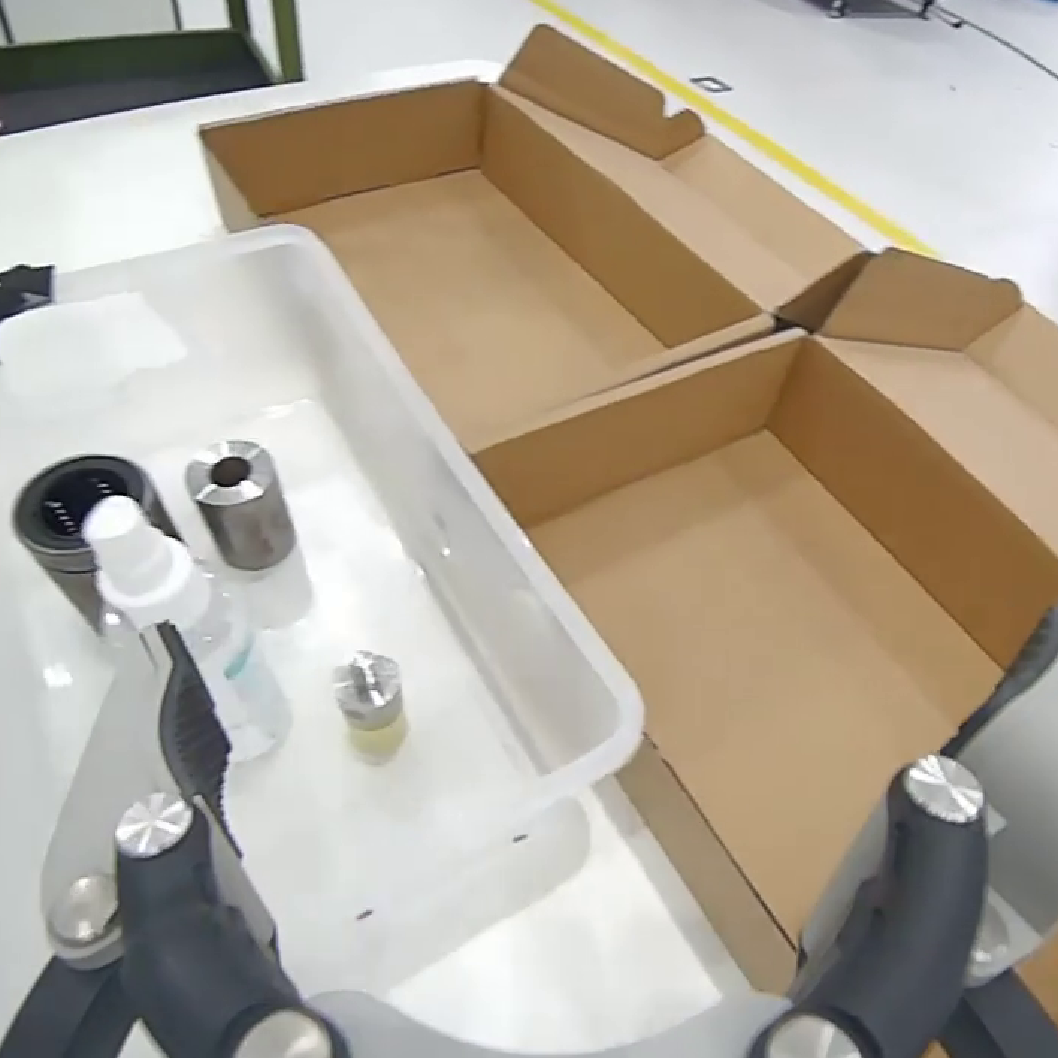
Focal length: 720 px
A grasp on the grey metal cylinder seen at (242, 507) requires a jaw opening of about 3.5 cm.
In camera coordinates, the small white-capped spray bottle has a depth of 20.5 cm.
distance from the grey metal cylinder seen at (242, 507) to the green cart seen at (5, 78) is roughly 110.2 cm
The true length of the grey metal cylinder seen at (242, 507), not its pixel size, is 6.1 cm.
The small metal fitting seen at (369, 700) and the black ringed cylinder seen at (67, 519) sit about 14.9 cm from each other.
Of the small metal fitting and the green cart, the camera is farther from the green cart.
